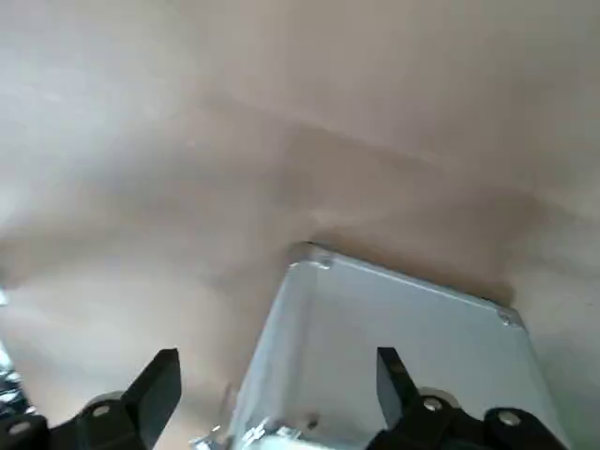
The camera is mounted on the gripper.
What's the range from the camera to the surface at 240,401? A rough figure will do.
0.19 metres

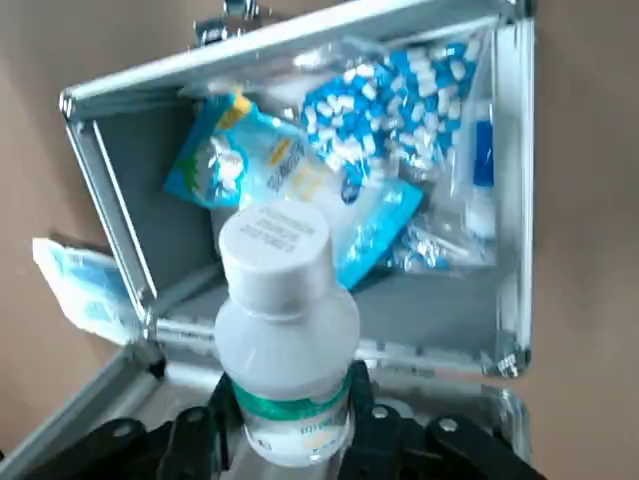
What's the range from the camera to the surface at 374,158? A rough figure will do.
0.25 metres

